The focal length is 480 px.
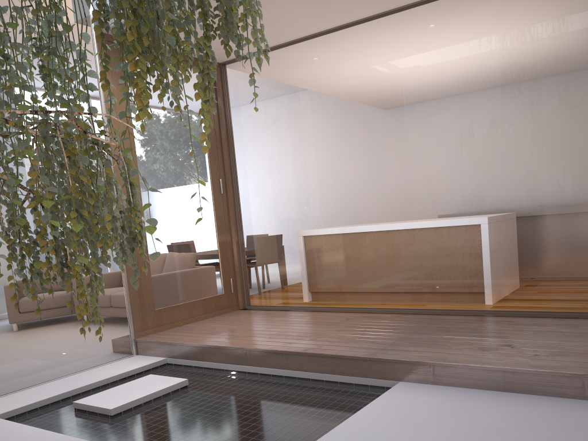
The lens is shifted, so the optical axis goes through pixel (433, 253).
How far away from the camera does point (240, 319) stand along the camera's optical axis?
4.43 m

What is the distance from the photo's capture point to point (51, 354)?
3469mm

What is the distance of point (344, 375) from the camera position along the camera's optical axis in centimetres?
303

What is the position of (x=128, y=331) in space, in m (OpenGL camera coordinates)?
(-2.46, -0.64, -3.95)

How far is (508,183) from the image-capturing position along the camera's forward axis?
3.58m

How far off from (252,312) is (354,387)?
2.19 m

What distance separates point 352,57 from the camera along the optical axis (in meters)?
4.07

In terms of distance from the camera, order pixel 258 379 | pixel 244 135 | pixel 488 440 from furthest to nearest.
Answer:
pixel 244 135 > pixel 258 379 > pixel 488 440

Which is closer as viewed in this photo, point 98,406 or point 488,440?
point 488,440

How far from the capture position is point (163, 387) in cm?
312

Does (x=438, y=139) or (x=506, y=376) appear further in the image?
(x=438, y=139)

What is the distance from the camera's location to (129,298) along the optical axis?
395 cm

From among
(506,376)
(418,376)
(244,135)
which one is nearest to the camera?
(506,376)

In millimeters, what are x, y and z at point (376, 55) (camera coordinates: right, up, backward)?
(-470, 1618, -3962)

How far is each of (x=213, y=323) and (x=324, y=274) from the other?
3.50 feet

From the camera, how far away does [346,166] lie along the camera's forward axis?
4.22 meters

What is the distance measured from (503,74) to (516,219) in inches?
41.6

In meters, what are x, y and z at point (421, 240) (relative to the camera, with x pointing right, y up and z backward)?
(-0.07, 0.11, -3.96)

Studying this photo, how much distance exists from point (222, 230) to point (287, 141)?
1124mm

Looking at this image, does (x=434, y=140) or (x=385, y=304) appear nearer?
(x=434, y=140)

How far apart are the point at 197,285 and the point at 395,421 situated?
3.05 m

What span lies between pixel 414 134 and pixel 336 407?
221 centimetres

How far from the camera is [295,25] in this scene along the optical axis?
4.00 m
